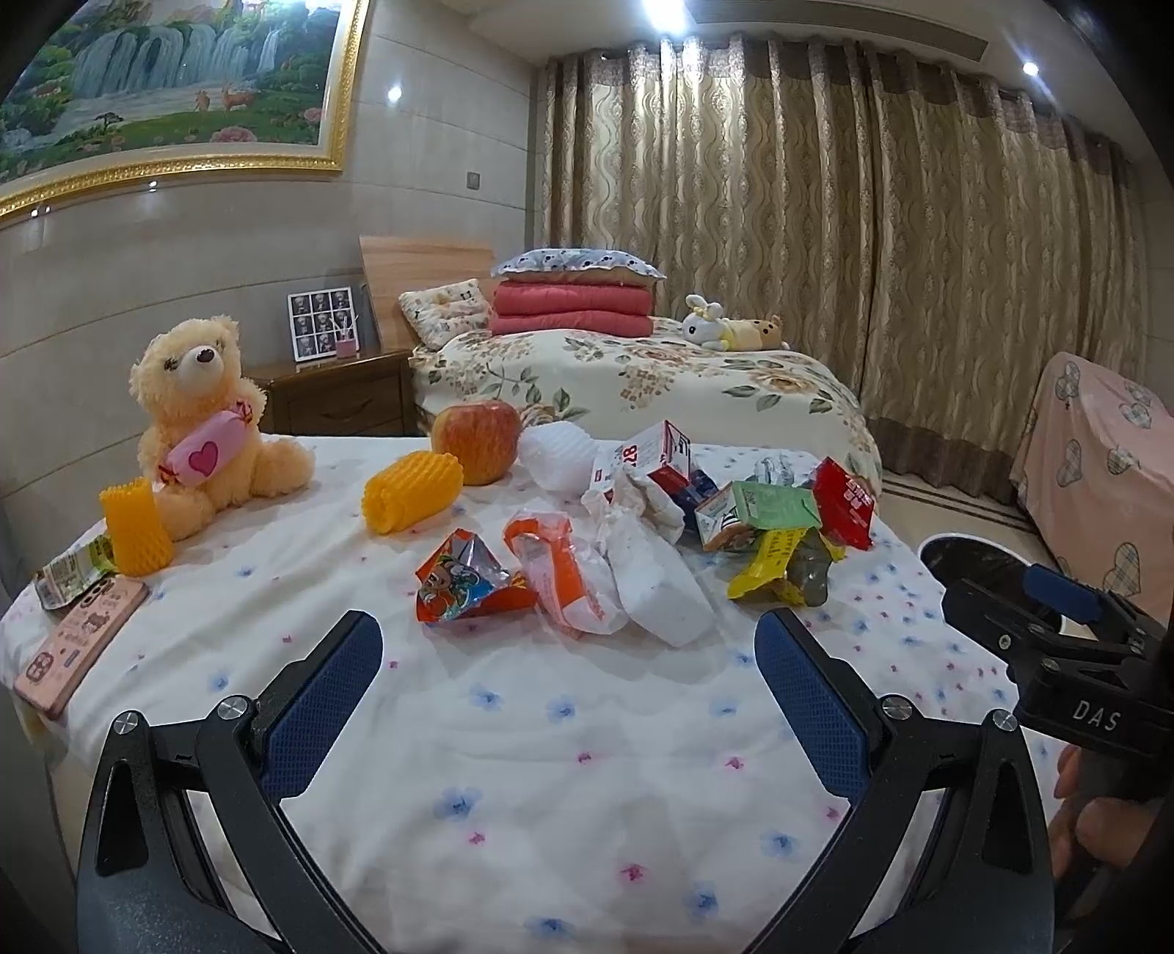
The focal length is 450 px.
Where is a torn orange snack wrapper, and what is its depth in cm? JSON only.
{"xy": [469, 580], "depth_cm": 25.2}
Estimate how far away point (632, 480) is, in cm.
31.8
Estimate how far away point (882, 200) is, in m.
1.370
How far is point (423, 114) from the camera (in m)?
1.484
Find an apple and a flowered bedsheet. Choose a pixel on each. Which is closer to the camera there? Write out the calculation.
Apple: at (477, 440), depth ≈ 40.7 cm
Flowered bedsheet: at (513, 770), depth ≈ 16.6 cm
Depths: 16.6 < 40.7
Closer to the camera: flowered bedsheet
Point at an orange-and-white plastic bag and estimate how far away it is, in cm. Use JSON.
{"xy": [565, 580], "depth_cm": 24.7}
